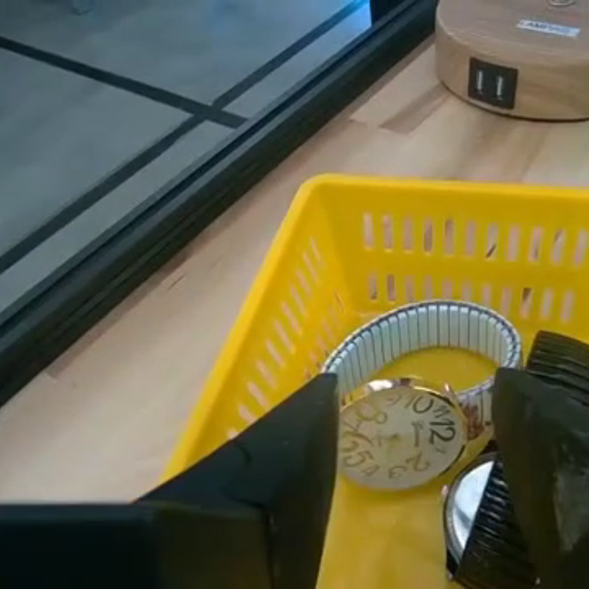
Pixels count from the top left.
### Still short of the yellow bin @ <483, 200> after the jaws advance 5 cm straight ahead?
yes

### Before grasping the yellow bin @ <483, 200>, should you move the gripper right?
yes

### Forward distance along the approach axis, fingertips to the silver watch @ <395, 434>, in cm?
3.1 cm

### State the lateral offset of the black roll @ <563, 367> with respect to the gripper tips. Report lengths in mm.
right: 41 mm

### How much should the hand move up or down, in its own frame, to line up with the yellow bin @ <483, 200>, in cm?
up: 2.8 cm

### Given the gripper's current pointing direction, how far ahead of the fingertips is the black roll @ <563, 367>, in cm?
3.1 cm

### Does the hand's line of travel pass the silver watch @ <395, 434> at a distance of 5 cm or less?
yes

